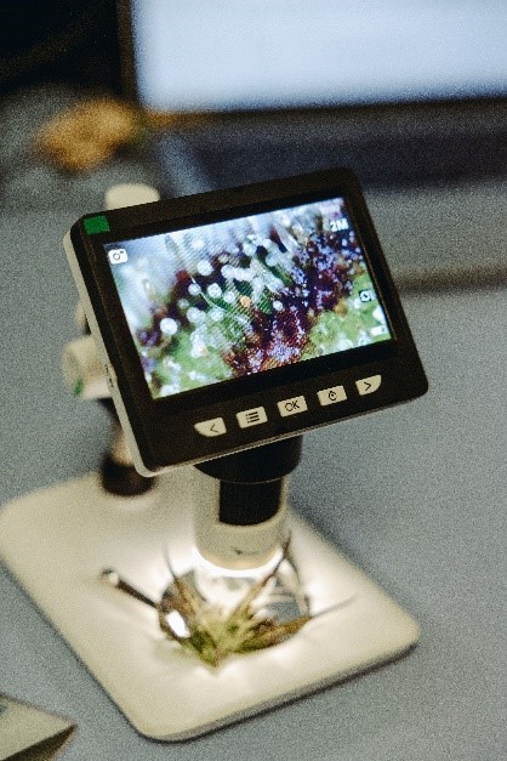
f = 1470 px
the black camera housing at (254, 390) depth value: 0.512 metres
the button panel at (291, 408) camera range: 0.513 metres
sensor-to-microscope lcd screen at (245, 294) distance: 0.518 metres
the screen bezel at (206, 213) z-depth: 0.518 metres
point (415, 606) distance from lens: 0.567 metres
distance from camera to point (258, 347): 0.516 metres
